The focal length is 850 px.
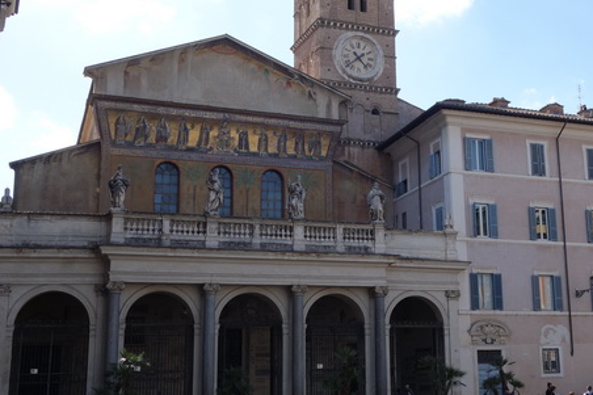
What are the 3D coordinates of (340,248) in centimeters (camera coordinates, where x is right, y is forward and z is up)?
(158, 3039, -182)

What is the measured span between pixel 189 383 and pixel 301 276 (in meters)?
5.10

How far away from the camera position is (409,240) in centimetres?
3224

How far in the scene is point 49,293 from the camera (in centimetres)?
3027

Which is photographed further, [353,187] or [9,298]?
[353,187]

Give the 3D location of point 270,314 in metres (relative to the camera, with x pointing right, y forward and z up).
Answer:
(-0.93, 32.18, -4.36)

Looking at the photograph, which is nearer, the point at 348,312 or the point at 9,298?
the point at 9,298

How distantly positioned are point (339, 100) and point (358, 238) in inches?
302

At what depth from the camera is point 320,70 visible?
46.6 meters

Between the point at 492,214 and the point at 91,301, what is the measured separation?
1590cm

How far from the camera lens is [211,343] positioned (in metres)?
28.2

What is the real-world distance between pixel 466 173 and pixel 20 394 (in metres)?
18.3

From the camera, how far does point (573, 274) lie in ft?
113

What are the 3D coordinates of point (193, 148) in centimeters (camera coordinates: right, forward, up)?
(-394, 3336, 188)

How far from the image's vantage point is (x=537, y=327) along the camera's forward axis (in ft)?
110

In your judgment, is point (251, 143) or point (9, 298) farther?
point (251, 143)

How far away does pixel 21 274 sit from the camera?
1095 inches

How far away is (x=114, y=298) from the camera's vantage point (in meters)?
27.7

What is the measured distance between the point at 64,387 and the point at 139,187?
7592 millimetres

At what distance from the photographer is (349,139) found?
41212mm

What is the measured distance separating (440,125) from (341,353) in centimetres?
1164
